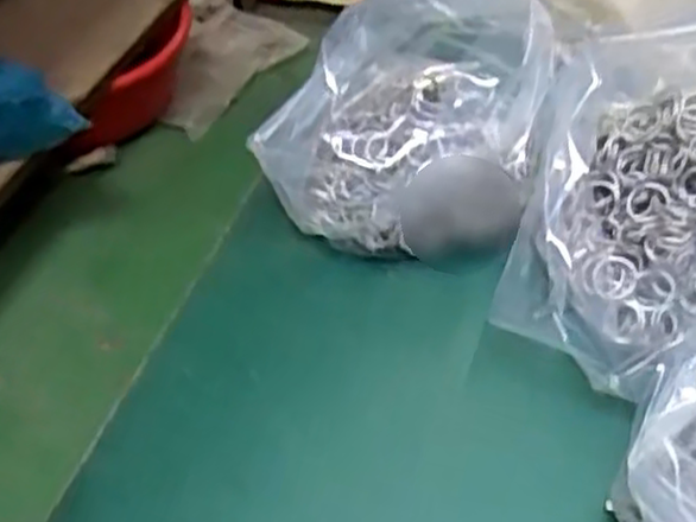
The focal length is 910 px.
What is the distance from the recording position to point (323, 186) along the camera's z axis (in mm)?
503

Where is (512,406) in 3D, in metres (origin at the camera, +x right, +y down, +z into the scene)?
(0.082, 0.072, 0.445)

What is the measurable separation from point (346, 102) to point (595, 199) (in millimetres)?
145

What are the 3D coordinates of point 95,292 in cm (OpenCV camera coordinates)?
(-38.1, 5.0, 139.1)

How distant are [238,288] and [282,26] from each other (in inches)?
51.39

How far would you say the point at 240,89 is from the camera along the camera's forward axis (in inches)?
64.78

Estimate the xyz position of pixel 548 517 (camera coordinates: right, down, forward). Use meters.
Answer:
(0.093, 0.119, 0.410)

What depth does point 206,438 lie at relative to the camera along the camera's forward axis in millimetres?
428

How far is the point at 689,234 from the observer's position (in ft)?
1.505

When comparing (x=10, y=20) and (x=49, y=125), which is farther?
(x=10, y=20)

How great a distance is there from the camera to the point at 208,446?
42.6cm

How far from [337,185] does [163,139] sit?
3.774 feet

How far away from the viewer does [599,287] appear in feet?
1.535

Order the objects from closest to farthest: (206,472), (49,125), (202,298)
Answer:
(206,472) < (202,298) < (49,125)

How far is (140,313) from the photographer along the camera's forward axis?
140.2cm

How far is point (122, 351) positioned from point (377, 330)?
36.83 inches

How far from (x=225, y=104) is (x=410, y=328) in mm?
1224

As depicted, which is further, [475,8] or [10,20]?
[10,20]

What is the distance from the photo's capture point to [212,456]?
16.66 inches

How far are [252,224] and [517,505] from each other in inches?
8.27

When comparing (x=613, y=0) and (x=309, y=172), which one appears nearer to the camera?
(x=309, y=172)

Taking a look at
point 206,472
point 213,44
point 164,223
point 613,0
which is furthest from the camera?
point 213,44

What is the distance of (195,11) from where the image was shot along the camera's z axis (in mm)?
1787
